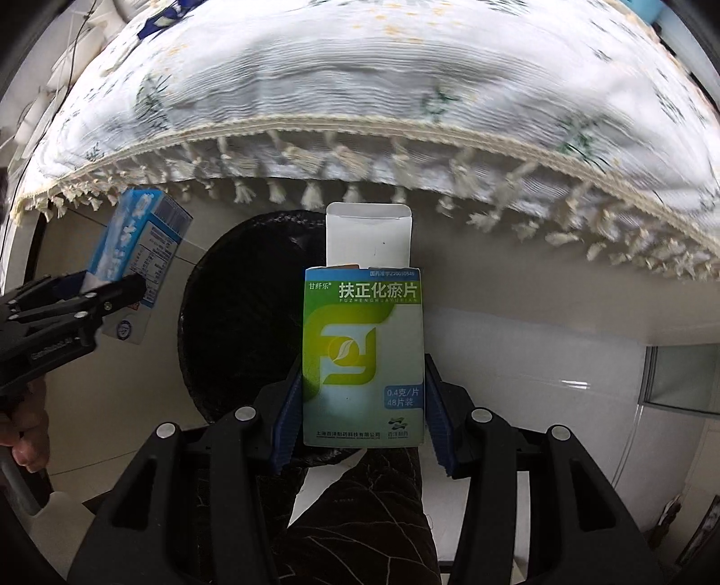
Query: Let me know whether pixel (257, 333) is farther from the camera than 0.66 m. Answer in JSON.
Result: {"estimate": false}
Query: Which one is more distant from the lens: pixel (384, 280) or pixel (502, 99)? Answer in JSON.
Result: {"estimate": "pixel (384, 280)"}
Query: Could you figure out which of pixel (333, 355) and pixel (450, 421) is farther away? Answer in JSON.
Result: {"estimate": "pixel (333, 355)"}
Query: Give me the range from the camera to pixel (326, 317). In metres, please. Answer in JSON.
Result: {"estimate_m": 0.108}
Query: Camera-to-pixel (592, 208) range (metres)? Answer in JSON.
Result: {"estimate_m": 0.103}
Query: Work out how far pixel (326, 317) is from pixel (257, 333). In metres, please. Answer in JSON.
Result: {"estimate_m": 0.351}
